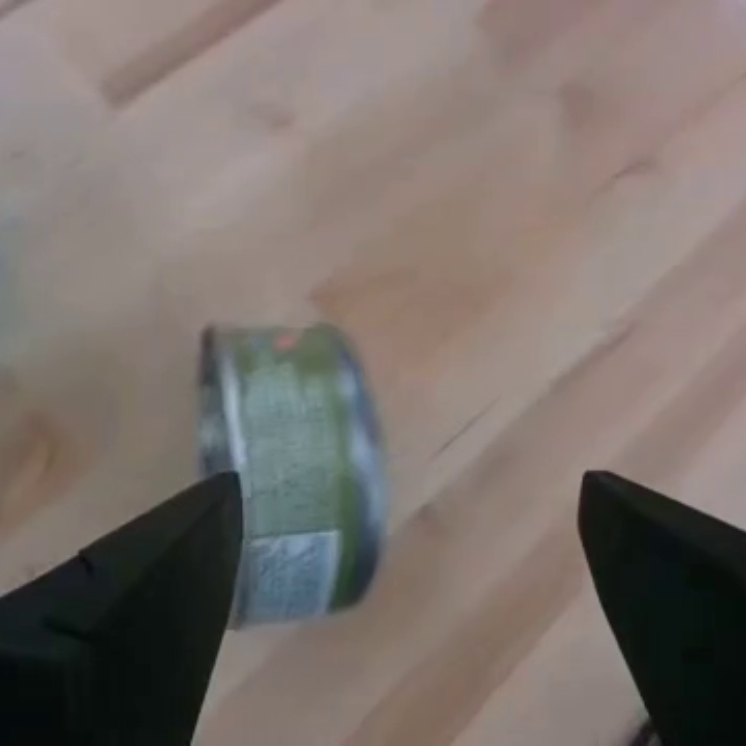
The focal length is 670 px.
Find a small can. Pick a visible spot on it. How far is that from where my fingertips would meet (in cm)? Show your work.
Where the fingertips would meet: at (418, 497), depth ≈ 11.0 cm
Small can: at (289, 423), depth ≈ 16.1 cm
Forward = object depth − fingertip depth = 16.1 − 11.0 = 5.1 cm
Right of the fingertips ≈ -2.6 cm
Down from the fingertips ≈ -0.9 cm
Total distance = √(forward² + right² + down²) = √(5.1² + (-2.6)² + (-0.9)²) = 5.8 cm
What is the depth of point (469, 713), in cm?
26.2
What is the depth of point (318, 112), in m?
0.247
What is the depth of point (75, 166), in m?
0.222
